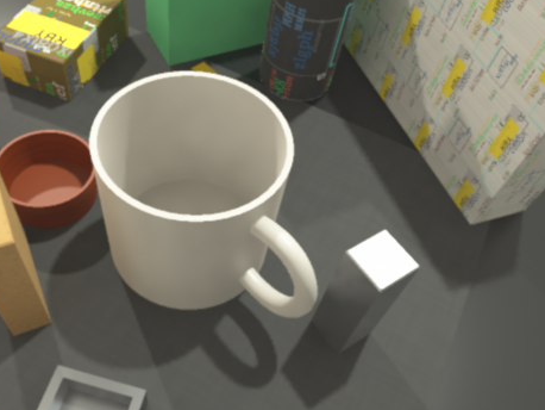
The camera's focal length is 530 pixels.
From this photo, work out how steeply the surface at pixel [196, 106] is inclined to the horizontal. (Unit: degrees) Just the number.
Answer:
89
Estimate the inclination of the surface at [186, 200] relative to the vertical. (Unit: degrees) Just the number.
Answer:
90
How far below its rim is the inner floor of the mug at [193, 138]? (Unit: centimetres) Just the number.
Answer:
8.0
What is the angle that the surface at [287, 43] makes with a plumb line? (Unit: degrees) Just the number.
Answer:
0
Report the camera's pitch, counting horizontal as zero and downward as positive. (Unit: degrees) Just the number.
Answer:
52
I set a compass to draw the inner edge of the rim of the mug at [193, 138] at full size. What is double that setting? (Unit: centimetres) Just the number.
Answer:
8.6
